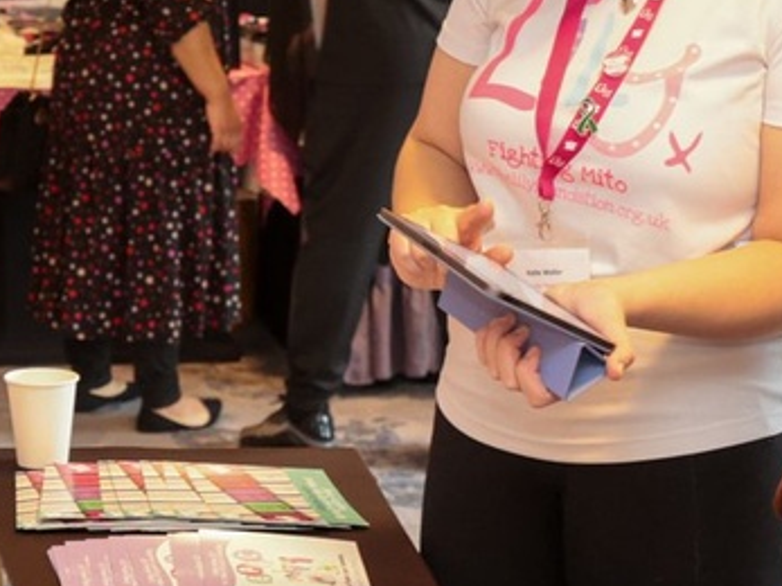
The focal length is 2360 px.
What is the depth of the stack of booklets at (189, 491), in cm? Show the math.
Endpoints: (15, 495), (345, 495)
True size ≈ 30.5 cm
Size in the image = 345 - 15 = 330 px
Depth = focal length × true size / size in the image = 2360 × 30.5 / 330 = 218.1 cm
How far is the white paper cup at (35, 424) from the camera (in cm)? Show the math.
Endpoints: (38, 366), (38, 470)
True size ≈ 9.9 cm
Size in the image = 470 - 366 = 104 px
Depth = focal length × true size / size in the image = 2360 × 9.9 / 104 = 224.7 cm
